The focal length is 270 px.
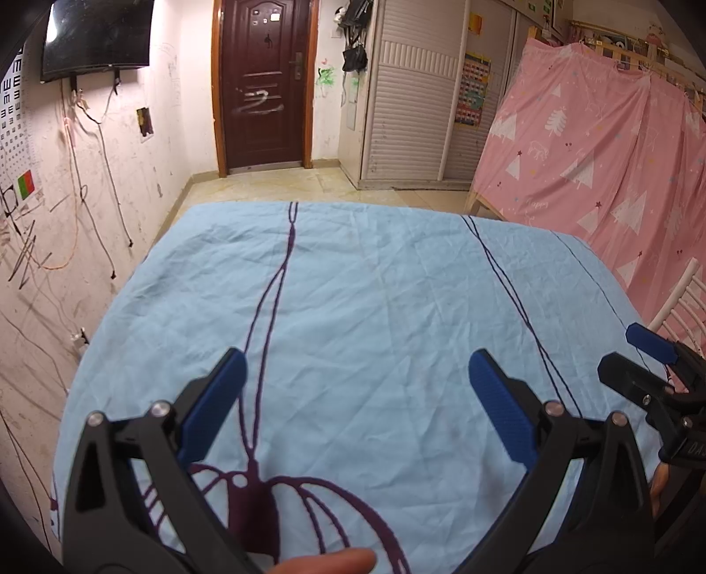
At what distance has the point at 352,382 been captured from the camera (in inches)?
5.83

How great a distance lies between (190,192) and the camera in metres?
1.977

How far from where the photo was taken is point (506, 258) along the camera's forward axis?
26.3 centimetres

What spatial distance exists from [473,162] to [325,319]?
8.673 ft

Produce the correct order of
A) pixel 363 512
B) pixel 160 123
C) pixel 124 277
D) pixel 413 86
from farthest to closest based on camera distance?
pixel 413 86 > pixel 160 123 > pixel 124 277 > pixel 363 512

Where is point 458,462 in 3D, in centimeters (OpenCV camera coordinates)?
(5.4, 9.7, 11.3)

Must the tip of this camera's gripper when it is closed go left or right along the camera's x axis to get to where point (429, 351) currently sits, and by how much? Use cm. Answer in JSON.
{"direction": "right", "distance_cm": 4.7}

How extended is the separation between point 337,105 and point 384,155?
0.727m

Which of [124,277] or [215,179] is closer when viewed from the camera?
[124,277]

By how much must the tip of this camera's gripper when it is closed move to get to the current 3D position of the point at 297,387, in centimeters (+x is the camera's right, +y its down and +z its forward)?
(-3.3, 2.5, 1.1)

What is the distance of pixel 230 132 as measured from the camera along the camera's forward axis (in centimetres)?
200.4

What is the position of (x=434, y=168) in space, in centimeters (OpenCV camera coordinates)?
(68.2, -97.7, 219.1)

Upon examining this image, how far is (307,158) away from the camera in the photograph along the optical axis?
237.9 centimetres

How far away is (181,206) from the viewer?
1.794 m

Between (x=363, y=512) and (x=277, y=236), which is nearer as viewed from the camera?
(x=363, y=512)

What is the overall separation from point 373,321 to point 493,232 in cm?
21.1

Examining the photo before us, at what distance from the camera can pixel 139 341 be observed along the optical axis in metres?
0.140

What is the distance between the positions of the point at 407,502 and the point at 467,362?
9.8 cm

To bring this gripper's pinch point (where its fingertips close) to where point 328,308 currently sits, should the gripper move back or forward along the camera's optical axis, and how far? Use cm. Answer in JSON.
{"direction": "forward", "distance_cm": 5.8}

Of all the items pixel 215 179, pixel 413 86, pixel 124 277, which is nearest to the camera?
pixel 124 277

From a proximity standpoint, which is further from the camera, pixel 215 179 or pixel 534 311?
pixel 215 179

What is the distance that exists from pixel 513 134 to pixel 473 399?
5.886ft

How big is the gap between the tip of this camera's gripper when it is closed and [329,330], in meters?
0.048

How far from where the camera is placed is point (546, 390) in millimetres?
145

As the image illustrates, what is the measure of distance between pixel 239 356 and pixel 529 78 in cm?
200.4

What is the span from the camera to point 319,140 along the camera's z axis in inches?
91.17

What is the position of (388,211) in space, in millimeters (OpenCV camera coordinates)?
(36, -78, 302)
